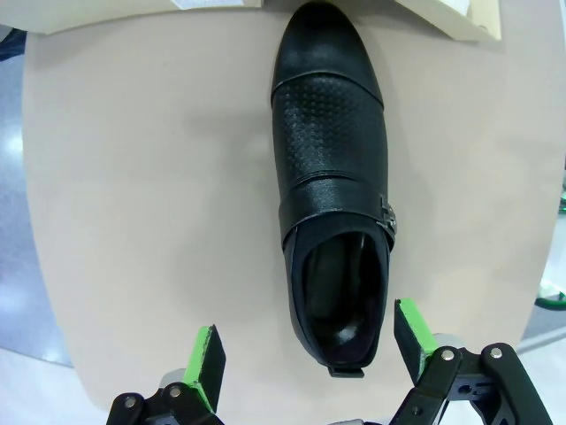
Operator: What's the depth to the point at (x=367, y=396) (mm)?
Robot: 350 mm, roughly.
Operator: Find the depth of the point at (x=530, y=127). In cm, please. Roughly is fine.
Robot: It's roughly 27 cm from the lens.
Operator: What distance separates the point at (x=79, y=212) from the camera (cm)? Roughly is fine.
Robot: The point at (x=79, y=212) sits about 26 cm away.
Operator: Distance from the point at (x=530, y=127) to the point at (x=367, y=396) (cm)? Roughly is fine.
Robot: approx 37 cm
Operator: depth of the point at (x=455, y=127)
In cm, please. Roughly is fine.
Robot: Looks like 26 cm.
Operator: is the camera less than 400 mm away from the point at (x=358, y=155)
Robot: Yes.
